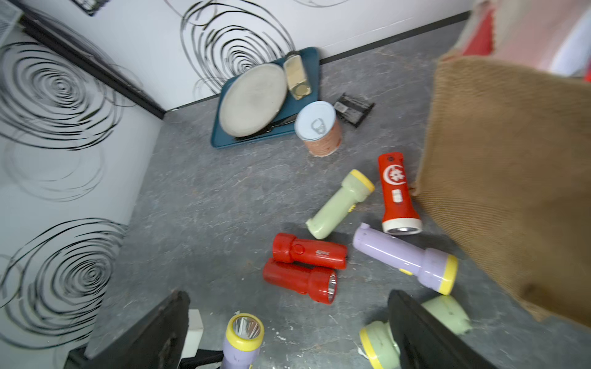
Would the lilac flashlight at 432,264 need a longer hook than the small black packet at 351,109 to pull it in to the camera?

no

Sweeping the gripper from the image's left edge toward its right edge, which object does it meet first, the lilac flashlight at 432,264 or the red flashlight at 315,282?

the red flashlight

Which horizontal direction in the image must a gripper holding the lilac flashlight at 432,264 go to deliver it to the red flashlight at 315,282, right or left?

left

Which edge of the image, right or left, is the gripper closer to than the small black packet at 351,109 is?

left

